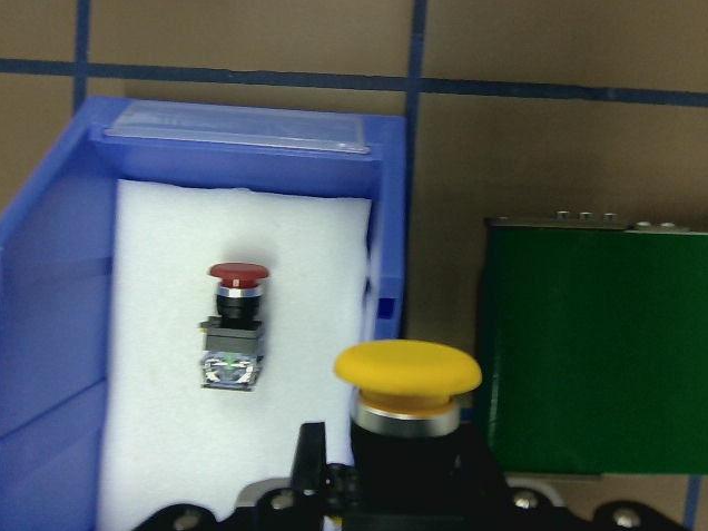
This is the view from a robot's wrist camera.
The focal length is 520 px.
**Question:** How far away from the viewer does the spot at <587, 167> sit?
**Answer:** About 36.8 centimeters from the camera.

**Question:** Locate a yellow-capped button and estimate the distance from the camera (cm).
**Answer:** <406, 371>, 13.2 centimeters

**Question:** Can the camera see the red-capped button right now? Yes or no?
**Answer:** Yes.

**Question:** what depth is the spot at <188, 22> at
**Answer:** Close to 35.7 centimeters.

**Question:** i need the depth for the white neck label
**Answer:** This image doesn't seem to have a white neck label in it.

